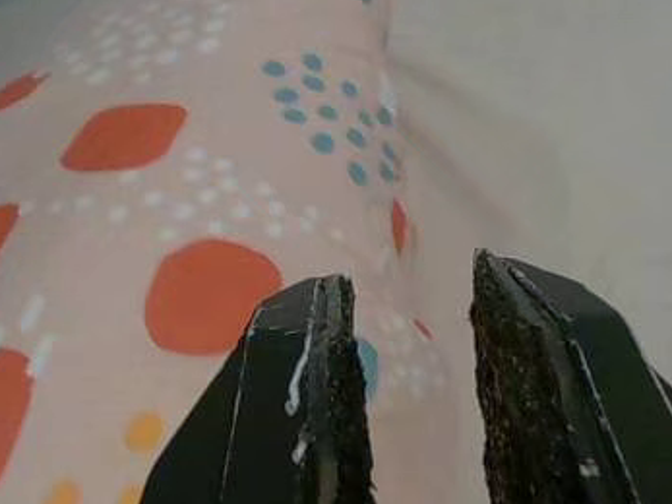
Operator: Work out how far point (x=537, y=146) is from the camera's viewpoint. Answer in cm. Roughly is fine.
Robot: Maybe 58 centimeters.
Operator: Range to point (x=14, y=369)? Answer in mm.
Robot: That's 309 millimeters.
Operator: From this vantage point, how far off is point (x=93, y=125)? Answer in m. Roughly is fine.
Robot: Roughly 0.41 meters.
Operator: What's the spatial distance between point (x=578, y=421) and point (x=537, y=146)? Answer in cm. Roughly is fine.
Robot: Just about 54 centimeters.
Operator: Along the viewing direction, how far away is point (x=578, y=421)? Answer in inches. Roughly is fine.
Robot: I'd say 3 inches.
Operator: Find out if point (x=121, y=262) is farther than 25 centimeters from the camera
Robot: yes
